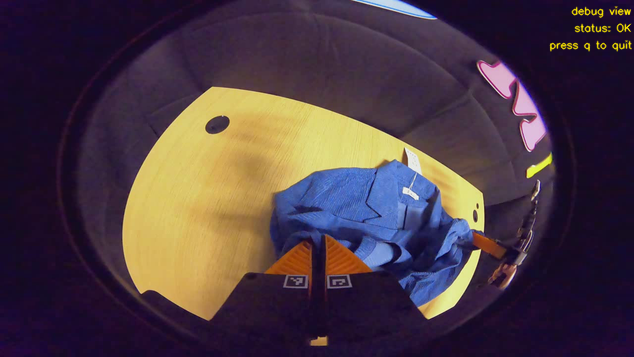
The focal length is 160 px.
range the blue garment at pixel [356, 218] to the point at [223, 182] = 244 millimeters
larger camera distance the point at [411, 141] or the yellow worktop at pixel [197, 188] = The point at [411, 141]
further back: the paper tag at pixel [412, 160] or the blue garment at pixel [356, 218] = The paper tag
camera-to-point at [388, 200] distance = 278 millimeters
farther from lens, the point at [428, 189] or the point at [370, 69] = The point at [428, 189]
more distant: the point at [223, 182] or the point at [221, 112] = The point at [221, 112]
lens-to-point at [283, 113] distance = 326 millimeters
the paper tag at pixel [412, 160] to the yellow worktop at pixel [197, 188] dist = 471 millimeters
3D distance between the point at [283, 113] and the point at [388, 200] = 310 millimeters
